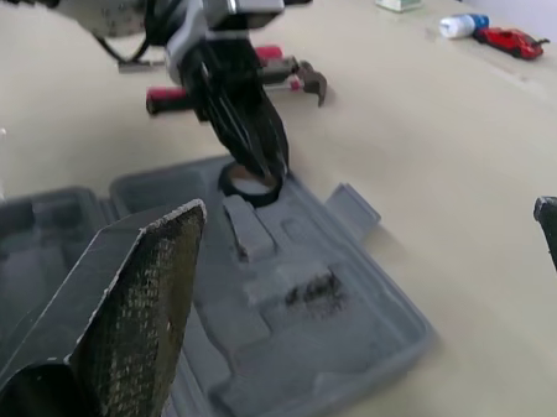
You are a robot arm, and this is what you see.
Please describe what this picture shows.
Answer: The picture shows robotic grippers around an open grey plastic case on a pale tabletop, with a dark roll of tape in the case and a hammer and a red toy car farther back.
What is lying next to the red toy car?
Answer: A white and blue cylindrical item
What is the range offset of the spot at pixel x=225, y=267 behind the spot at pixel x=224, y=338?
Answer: 3.9 centimetres.
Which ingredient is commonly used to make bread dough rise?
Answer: Yeast
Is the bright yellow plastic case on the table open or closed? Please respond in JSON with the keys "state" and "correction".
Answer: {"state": "open", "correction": "The plastic case is grey, not bright yellow."}
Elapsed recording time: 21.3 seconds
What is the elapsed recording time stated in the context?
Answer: The elapsed recording time is 21.3 seconds.
